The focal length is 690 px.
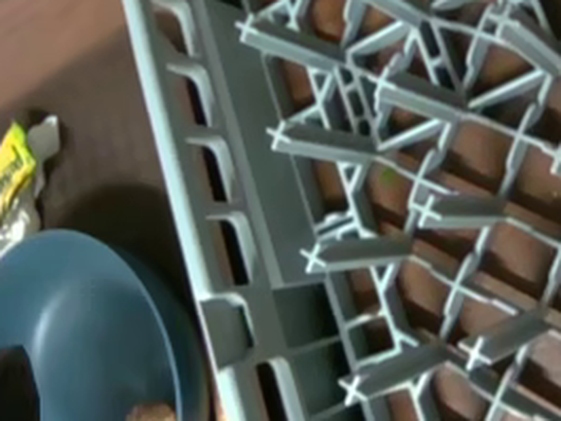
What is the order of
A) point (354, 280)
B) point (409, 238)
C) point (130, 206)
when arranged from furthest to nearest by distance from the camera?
point (130, 206) → point (354, 280) → point (409, 238)

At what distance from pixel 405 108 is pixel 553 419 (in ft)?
0.535

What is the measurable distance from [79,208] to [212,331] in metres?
0.235

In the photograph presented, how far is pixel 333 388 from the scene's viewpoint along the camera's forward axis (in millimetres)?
348

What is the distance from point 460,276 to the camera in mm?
325

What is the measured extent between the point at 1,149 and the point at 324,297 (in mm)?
288

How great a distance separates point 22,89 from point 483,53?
37.7cm

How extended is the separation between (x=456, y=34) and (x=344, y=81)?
6.6 cm

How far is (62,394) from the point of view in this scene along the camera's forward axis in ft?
1.660

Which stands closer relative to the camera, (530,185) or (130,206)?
(530,185)

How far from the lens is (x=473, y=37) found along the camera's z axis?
324mm

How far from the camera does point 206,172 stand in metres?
0.343

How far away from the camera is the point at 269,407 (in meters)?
0.319

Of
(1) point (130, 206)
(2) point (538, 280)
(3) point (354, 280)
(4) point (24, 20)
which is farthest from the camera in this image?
(4) point (24, 20)

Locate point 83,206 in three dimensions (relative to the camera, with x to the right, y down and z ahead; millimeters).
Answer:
(-134, -4, 502)

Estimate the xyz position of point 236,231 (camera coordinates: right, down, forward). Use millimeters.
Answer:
(-20, 9, 337)

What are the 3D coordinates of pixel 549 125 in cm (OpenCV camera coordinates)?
(12.6, -3.9, 30.6)

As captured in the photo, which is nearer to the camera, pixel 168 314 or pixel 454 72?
pixel 454 72

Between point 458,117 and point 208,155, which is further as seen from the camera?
point 208,155

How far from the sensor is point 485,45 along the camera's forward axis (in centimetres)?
31.8

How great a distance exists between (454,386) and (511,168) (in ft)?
0.358

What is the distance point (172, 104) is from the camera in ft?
1.080

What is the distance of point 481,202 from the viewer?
0.991ft
